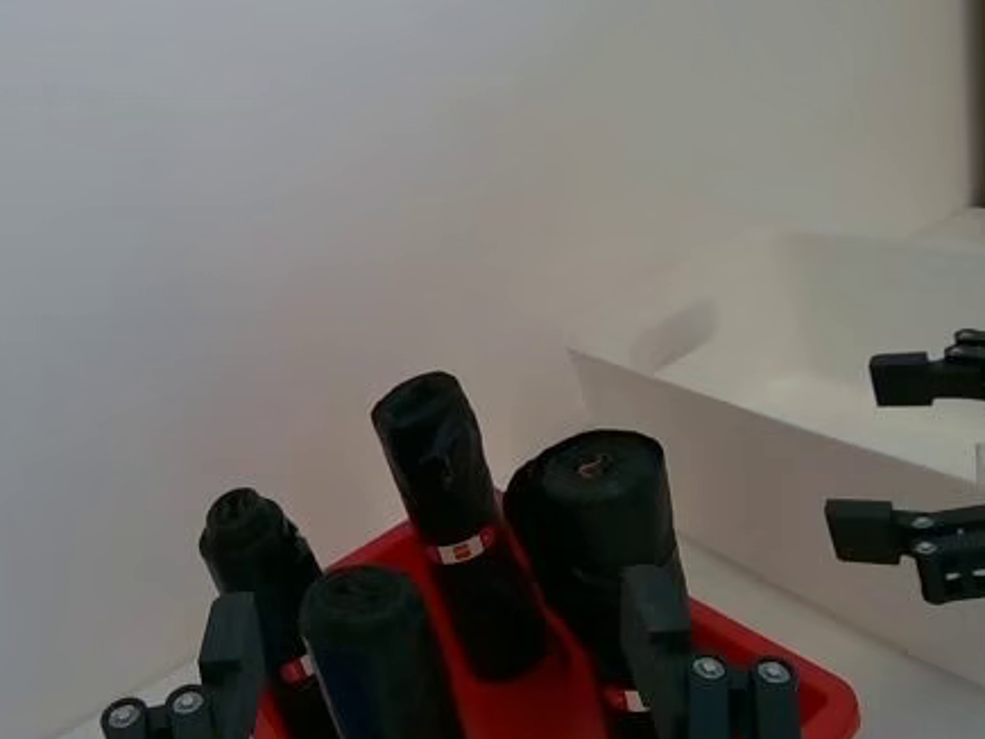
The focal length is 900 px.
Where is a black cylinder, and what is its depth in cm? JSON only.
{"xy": [367, 633], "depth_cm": 26.9}
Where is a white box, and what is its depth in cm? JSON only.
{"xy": [734, 361], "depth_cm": 61.5}
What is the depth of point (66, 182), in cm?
46.0
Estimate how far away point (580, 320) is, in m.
0.64
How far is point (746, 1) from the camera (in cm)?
65.8
